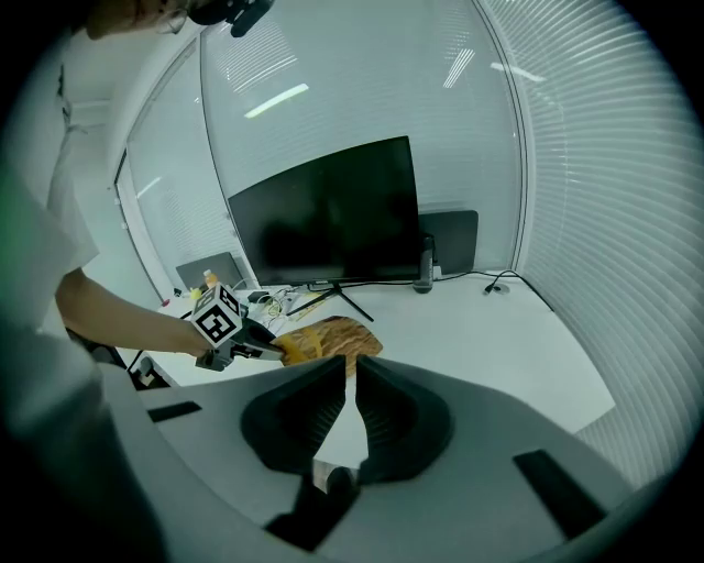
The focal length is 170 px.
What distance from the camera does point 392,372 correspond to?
7.9 cm

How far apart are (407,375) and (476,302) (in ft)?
1.74

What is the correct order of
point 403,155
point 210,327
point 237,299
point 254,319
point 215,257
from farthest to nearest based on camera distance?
point 215,257, point 254,319, point 403,155, point 237,299, point 210,327

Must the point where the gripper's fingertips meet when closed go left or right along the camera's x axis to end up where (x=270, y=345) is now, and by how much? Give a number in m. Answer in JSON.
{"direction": "left", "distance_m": 0.162}

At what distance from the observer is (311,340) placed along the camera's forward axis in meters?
0.35

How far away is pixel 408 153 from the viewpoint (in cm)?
31.4

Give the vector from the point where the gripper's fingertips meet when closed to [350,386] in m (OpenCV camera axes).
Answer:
(0.001, 0.187, 0.226)

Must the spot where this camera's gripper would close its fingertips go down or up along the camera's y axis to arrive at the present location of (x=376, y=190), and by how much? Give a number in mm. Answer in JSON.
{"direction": "up", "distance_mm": 266}

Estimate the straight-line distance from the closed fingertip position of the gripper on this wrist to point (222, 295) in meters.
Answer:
0.25

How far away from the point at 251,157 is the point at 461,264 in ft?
3.10

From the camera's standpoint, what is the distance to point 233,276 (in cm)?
82.4

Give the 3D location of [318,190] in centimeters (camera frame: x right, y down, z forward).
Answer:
(-9.2, -23.4, 40.8)

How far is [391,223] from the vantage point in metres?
0.40

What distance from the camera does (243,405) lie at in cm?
4.2

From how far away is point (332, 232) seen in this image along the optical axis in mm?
456

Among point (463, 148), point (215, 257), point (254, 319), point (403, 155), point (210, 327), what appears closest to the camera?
point (210, 327)

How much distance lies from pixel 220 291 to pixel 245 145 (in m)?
0.67

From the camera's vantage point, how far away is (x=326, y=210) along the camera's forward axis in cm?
42.9

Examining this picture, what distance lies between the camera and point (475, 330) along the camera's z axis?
37.2 cm

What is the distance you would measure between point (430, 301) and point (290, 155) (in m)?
0.72

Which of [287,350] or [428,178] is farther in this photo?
[428,178]

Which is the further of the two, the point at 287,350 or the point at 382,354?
the point at 382,354

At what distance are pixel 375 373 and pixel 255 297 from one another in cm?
71.0

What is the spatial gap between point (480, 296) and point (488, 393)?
0.57 m

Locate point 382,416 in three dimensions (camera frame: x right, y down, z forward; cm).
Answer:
(1.5, 7.1, 7.1)

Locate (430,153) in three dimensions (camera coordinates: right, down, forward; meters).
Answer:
(0.256, -0.414, 0.443)

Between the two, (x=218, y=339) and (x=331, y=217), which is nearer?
(x=218, y=339)
